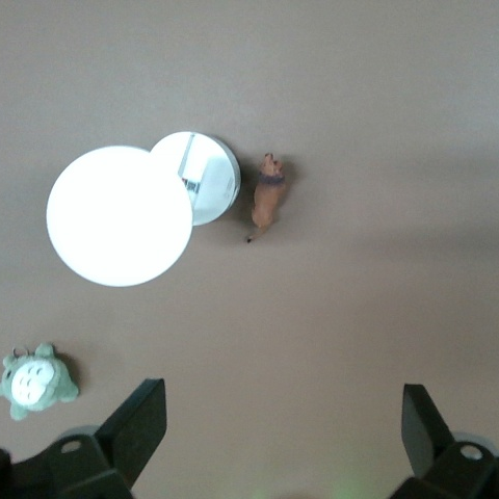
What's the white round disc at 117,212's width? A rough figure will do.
5 inches
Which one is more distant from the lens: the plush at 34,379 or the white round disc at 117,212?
the plush
